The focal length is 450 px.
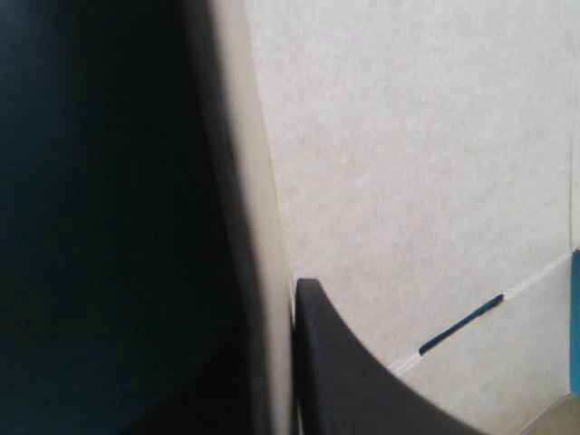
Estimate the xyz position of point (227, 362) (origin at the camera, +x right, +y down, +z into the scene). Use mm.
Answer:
(-10, 29, 78)

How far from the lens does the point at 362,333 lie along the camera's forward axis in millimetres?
205

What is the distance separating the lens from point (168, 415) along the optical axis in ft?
0.204

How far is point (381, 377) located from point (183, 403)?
0.031 metres

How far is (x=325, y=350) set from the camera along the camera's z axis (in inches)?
3.22

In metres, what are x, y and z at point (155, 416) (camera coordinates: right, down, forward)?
(-0.018, 0.030, 0.062)

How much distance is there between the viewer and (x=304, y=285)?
11.1cm

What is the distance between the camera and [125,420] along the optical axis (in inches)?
6.16

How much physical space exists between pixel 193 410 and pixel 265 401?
0.010 meters

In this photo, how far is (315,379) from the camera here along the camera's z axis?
0.073 m

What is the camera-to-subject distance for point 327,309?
9.8 centimetres

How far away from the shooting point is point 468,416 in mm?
263

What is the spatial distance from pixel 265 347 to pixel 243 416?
22 millimetres

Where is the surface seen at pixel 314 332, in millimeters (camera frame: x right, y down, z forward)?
(5, 27, 88)

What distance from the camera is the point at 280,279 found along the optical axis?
0.574ft
